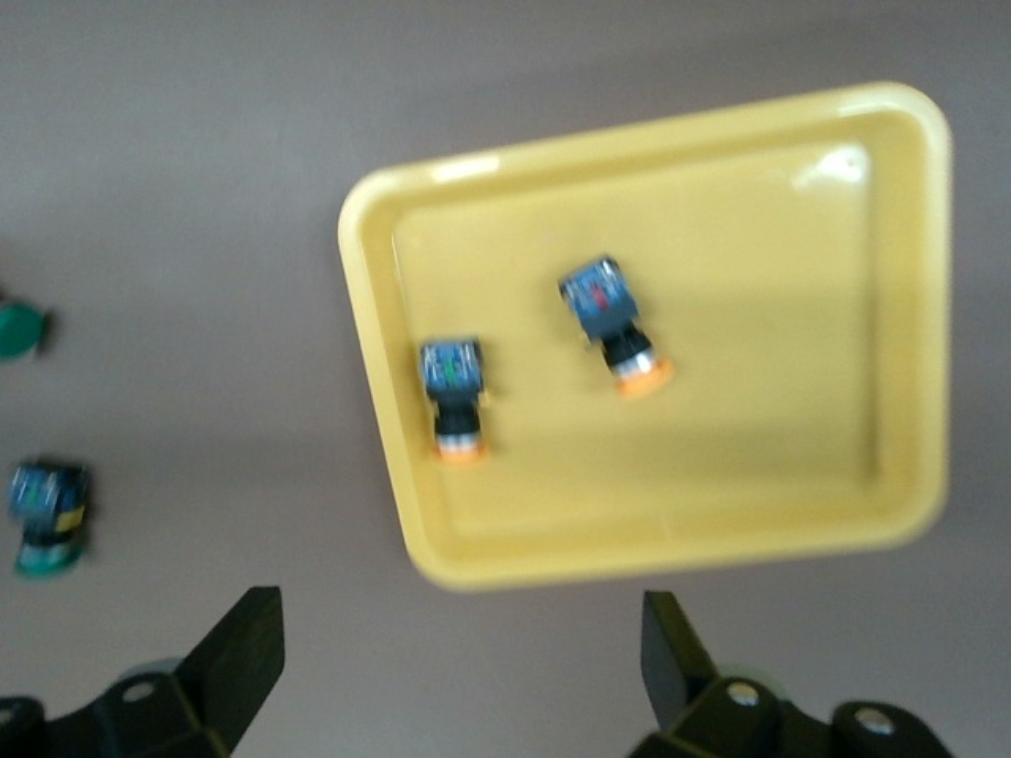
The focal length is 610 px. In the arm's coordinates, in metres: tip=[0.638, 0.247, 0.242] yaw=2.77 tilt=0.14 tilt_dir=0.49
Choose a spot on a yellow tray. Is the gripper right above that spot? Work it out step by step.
Yellow tray: pixel (774, 229)
Going straight down, the gripper lands at: (523, 390)
Gap right in the picture ≈ 0.150 m
Gap up in the picture ≈ 0.099 m
Picture right, in the arm's axes = (cos(yaw), sin(yaw)) = (cos(2.77), sin(2.77)) = (-0.932, 0.363)
Picture up, in the arm's axes = (-sin(yaw), cos(yaw)) = (-0.363, -0.932)
Move = gap right * picture right + gap up * picture up = 0.150 * (-0.932, 0.363) + 0.099 * (-0.363, -0.932) = (-0.176, -0.038) m
Target = tip + move = (0.638, 0.247) + (-0.176, -0.038) = (0.462, 0.209) m
Length of the move = sqrt((-0.176)^2 + (-0.038)^2) = 0.180 m
Lined up (within 0.02 m)? 0.180 >= 0.02, so no
